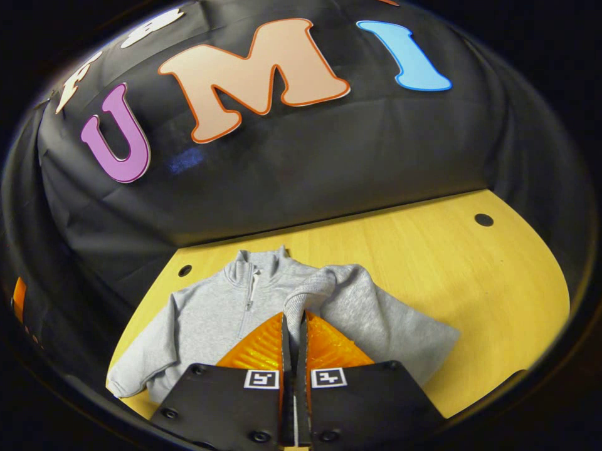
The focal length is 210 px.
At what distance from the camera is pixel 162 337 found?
0.943 ft

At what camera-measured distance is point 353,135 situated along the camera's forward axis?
1.303 ft

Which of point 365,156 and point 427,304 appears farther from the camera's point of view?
point 365,156

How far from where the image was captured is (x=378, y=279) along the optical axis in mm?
345

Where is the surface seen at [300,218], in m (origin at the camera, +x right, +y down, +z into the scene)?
(-0.002, -0.020, 0.541)

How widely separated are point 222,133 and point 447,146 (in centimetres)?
54.8

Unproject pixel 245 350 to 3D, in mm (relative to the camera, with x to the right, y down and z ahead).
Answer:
(-29, 75, 84)

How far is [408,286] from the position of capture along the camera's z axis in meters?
0.308

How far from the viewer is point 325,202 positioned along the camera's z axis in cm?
50.4

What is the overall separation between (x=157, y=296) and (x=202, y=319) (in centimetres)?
24.8

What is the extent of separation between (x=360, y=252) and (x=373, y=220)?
125mm

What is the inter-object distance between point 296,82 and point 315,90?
1.81 inches

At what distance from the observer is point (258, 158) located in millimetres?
436

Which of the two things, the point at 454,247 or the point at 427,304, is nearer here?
the point at 427,304

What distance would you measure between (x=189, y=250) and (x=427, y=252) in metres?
0.729

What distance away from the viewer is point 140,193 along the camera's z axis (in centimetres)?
44.1

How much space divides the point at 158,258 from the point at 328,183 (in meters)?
0.673

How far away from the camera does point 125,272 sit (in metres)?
0.570

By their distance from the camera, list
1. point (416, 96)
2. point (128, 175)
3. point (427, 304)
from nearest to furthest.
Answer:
point (427, 304) → point (416, 96) → point (128, 175)

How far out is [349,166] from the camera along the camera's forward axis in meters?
0.440

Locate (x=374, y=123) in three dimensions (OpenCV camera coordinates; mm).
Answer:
(166, -258, 375)

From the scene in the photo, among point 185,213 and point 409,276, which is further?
point 185,213

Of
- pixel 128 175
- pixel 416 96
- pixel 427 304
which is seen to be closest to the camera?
pixel 427 304
